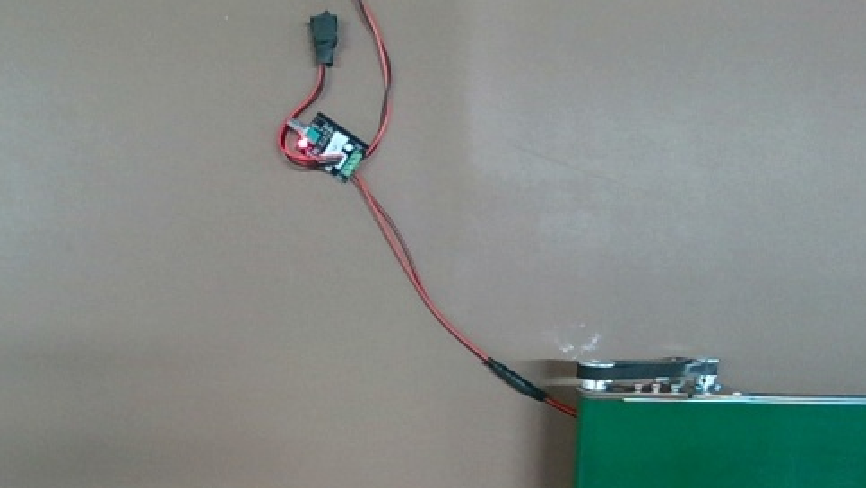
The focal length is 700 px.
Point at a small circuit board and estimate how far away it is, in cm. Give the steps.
Location: (330, 140)
Edges: (305, 129), (357, 166)
Size in pixels = sqrt((357 - 305)^2 + (166 - 129)^2) = 64 px
Actual size ≈ 5.1 cm
Distance from the camera = focal length * actual size / size in pixels = 700 * 5.1 / 64 = 55.8 cm
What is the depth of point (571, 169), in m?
0.568
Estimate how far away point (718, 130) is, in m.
0.565
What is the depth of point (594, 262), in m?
0.579
